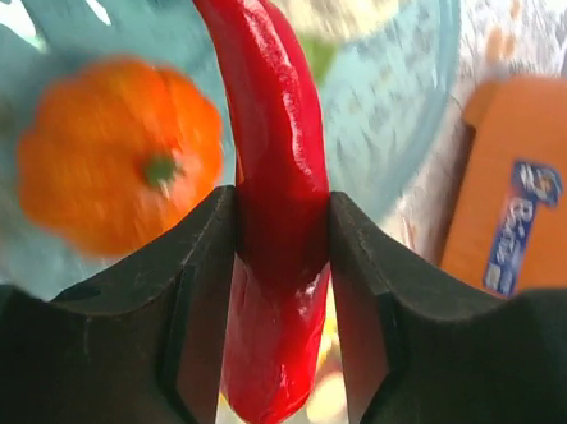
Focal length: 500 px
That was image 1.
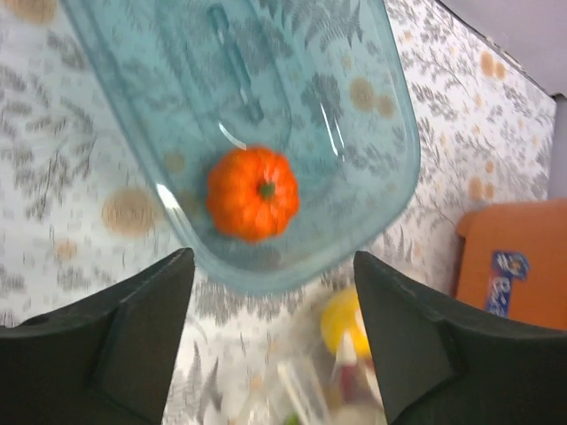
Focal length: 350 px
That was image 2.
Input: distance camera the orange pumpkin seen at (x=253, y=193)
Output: 27.1 centimeters from the camera.
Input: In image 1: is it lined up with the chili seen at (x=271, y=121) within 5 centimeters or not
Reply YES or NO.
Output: YES
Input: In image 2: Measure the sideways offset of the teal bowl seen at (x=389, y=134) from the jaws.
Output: Something like 13.9 centimeters to the right.
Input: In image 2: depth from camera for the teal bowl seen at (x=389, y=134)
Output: Roughly 42.9 centimeters from the viewpoint.
